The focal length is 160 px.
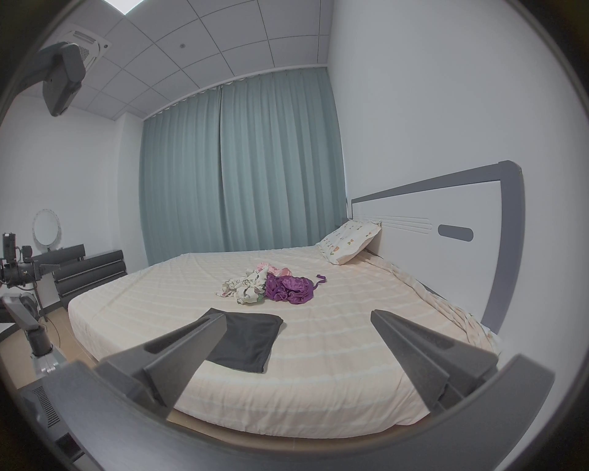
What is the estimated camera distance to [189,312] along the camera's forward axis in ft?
1.834

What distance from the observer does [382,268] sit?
2.791 ft

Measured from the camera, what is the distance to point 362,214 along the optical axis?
1279 millimetres

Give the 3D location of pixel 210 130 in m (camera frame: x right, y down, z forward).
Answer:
(-1.186, -1.503, 1.857)

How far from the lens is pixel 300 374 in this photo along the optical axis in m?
0.295

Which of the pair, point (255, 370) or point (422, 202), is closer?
point (255, 370)

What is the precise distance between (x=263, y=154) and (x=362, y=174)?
1.257 meters

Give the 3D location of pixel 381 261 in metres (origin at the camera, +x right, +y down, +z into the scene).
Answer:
(0.541, 0.158, 0.906)

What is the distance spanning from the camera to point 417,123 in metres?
0.467

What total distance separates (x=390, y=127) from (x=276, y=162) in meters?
1.430

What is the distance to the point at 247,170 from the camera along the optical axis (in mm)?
1906

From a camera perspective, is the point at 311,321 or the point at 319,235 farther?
the point at 319,235

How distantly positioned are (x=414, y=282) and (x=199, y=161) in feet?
8.591

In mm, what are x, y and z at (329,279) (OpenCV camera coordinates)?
(185, 230, 812)

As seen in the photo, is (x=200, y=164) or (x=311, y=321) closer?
(x=311, y=321)

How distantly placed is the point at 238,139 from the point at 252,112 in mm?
437

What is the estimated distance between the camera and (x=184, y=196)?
6.574 ft

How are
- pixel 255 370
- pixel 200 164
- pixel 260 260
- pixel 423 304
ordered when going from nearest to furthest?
pixel 255 370 → pixel 423 304 → pixel 260 260 → pixel 200 164

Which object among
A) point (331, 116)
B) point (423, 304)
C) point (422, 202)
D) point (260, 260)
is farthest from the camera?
point (331, 116)

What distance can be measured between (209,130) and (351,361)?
2.742 m

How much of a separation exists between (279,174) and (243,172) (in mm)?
473

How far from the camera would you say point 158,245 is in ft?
7.063

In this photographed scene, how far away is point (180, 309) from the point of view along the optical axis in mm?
573
